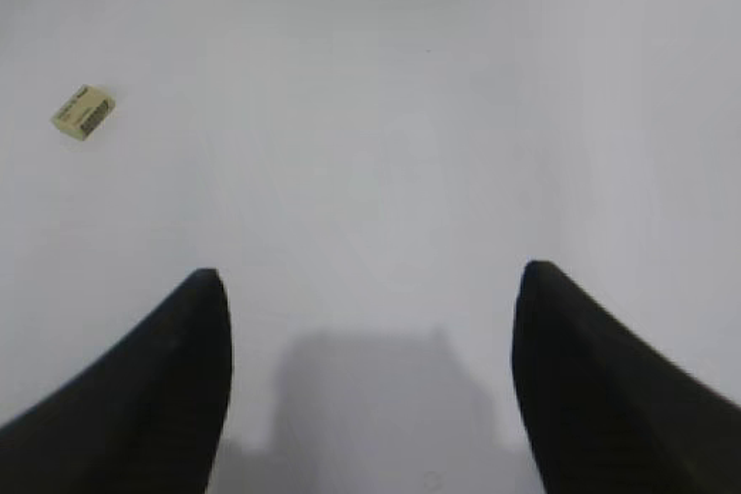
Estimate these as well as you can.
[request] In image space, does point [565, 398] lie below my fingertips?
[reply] Yep.
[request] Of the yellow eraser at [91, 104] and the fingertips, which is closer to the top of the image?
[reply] The yellow eraser at [91, 104].
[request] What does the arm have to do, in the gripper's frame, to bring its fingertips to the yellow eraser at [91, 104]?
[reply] Left: 168 millimetres, down: 68 millimetres, forward: 315 millimetres.
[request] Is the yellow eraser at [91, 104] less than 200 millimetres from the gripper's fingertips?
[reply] Nope.
